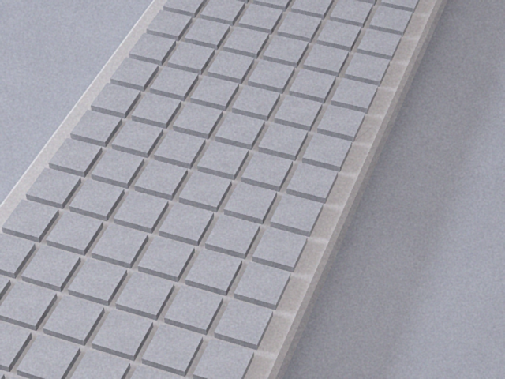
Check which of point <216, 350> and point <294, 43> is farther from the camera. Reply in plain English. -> Comparing point <294, 43> and point <216, 350>, the more distant object is point <294, 43>.
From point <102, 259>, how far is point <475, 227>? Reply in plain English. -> The direct distance between point <102, 259> and point <475, 227> works out to 5.9 inches.
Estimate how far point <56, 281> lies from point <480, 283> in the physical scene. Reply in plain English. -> Point <56, 281> lies at a distance from point <480, 283> of about 6.3 inches.
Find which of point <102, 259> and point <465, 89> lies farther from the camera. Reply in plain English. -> Of point <102, 259> and point <465, 89>, the camera is farther from point <465, 89>.
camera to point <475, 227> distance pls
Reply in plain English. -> The camera is separated from point <475, 227> by 18.1 inches.
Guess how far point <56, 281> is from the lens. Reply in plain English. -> From where the picture was taken, point <56, 281> is about 16.4 inches away.
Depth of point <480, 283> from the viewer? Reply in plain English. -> The range from the camera to point <480, 283> is 17.3 inches.
